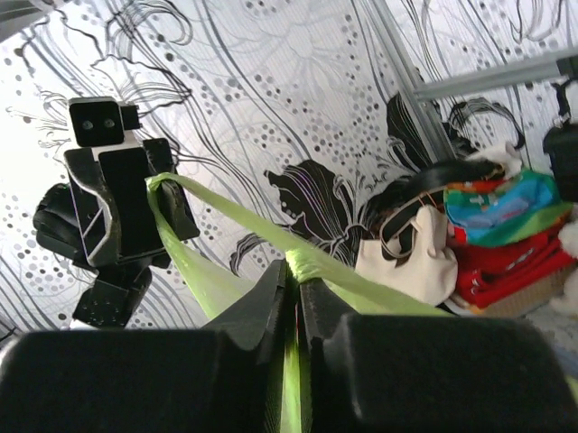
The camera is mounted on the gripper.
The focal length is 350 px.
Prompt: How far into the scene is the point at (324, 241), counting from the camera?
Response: Roughly 90.8 cm from the viewpoint.

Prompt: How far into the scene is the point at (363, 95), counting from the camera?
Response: Roughly 84.2 cm from the viewpoint.

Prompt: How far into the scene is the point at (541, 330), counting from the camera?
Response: Roughly 61.6 cm from the viewpoint.

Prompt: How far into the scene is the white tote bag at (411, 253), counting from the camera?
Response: Roughly 77.5 cm from the viewpoint.

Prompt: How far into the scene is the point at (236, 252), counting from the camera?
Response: Roughly 84.4 cm from the viewpoint.

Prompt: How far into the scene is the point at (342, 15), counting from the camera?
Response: Roughly 78.2 cm from the viewpoint.

